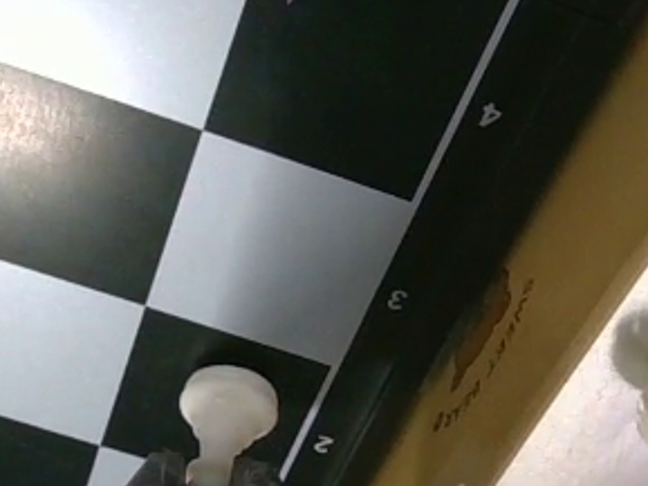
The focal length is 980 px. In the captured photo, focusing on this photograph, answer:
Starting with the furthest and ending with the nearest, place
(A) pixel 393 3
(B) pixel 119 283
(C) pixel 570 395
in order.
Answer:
1. (C) pixel 570 395
2. (B) pixel 119 283
3. (A) pixel 393 3

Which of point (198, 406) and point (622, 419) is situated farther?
point (622, 419)

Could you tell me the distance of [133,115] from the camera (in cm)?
13.8

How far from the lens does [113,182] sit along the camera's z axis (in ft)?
0.468

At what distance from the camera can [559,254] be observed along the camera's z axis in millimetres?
129

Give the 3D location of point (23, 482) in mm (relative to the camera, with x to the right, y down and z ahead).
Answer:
(-56, 44, 173)

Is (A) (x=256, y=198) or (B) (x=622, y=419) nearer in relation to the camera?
(A) (x=256, y=198)

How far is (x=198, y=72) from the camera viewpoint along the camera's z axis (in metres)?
0.135

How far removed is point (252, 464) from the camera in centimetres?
14.2

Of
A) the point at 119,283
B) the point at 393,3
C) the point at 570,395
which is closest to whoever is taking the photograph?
the point at 393,3

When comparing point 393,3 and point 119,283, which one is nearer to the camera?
point 393,3

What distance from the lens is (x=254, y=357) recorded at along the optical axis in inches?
6.20

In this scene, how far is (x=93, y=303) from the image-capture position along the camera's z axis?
15.3cm

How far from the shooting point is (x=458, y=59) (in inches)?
5.25

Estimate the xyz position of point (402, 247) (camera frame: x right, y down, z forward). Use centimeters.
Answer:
(1.1, 0.1, 14.7)

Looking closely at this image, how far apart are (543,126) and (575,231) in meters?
0.018

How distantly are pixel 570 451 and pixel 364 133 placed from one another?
0.081m

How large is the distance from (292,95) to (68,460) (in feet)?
0.262

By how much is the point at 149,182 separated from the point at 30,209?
0.019 meters

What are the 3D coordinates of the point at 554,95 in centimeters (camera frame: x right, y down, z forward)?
(3.0, -1.9, 13.5)

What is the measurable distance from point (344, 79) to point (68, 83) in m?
0.038

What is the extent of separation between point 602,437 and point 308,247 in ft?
0.240

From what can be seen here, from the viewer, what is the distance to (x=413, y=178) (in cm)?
14.2
